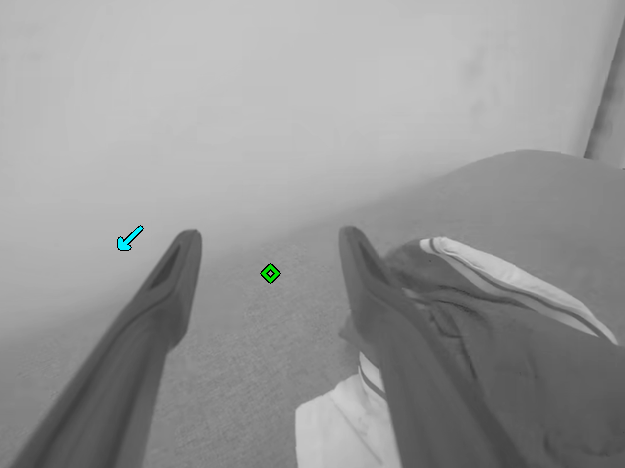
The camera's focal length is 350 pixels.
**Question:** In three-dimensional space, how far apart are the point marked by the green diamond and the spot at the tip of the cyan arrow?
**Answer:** 269 mm

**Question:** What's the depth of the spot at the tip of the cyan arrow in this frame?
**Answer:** 508 mm

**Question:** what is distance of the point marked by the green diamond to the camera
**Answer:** 393 mm

